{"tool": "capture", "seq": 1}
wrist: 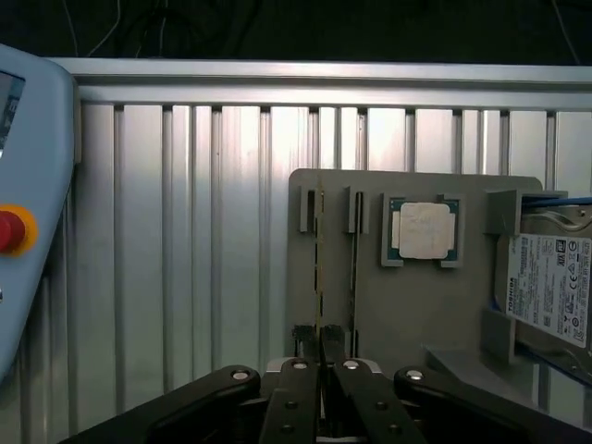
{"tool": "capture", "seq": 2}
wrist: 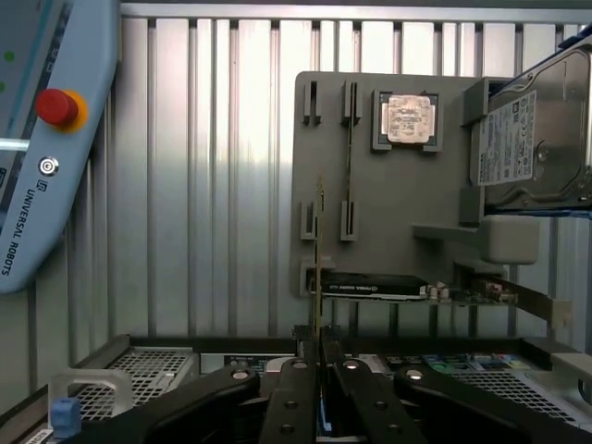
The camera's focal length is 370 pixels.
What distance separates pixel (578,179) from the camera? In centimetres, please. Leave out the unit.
21.4
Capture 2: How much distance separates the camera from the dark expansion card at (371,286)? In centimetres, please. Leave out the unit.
27.8
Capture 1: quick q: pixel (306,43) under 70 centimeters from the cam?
No
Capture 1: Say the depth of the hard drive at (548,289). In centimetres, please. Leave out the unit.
23.0
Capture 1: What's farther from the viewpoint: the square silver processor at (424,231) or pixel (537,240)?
square silver processor at (424,231)
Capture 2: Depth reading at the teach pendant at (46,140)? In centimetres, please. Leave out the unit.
31.4
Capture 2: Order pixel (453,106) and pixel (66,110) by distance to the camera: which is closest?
pixel (66,110)
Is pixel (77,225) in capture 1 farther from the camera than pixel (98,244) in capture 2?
No
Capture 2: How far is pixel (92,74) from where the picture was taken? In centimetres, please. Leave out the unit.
31.2
